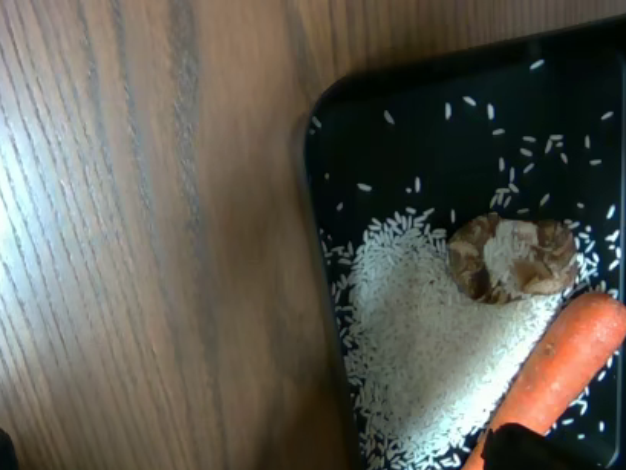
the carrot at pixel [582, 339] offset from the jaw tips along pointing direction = 132 mm
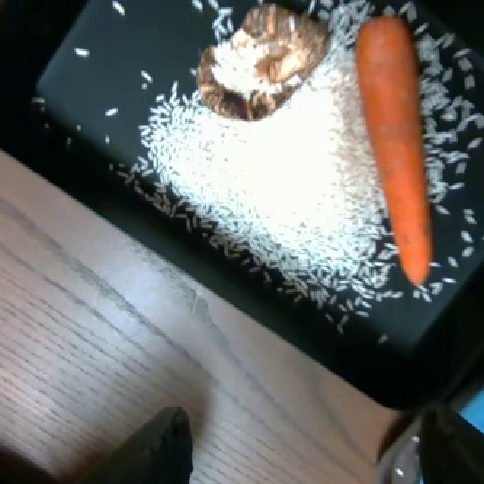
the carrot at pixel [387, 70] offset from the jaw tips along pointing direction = 166 mm
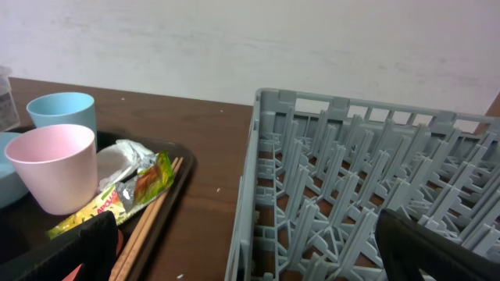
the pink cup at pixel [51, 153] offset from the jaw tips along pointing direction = 183 mm
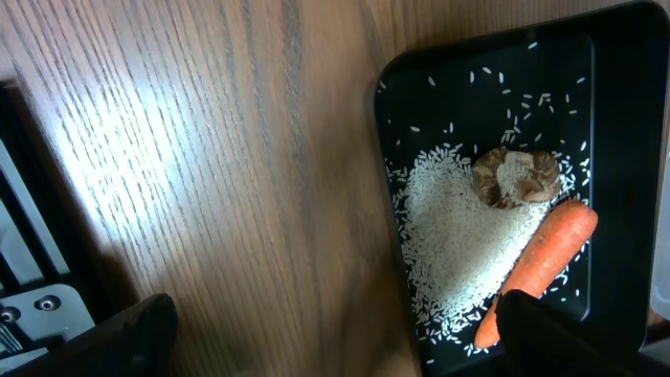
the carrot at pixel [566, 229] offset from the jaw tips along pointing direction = 132 mm
